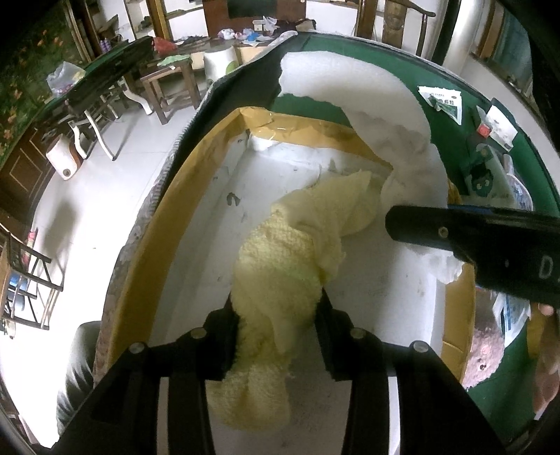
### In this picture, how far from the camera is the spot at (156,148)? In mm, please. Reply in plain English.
Along the camera's viewing axis, the spot at (156,148) is 1287 mm out.

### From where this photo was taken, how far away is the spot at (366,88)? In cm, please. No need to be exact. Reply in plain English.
The depth of the spot at (366,88) is 7 cm.

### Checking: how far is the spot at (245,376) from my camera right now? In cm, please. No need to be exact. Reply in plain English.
The spot at (245,376) has a depth from the camera of 7 cm.

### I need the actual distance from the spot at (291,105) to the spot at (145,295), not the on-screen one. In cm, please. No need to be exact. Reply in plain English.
The actual distance between the spot at (291,105) and the spot at (145,295) is close to 24 cm.

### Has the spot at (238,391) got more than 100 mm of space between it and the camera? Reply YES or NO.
NO

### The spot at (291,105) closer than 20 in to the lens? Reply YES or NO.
YES

